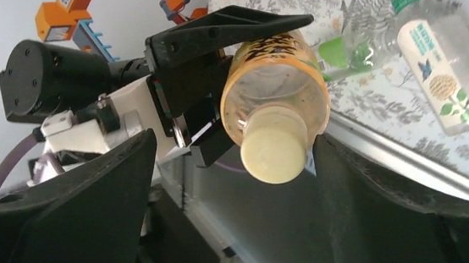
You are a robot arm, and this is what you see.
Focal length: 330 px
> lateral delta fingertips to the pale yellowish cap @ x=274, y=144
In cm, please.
2 cm right
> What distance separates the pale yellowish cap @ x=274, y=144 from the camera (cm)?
15 cm
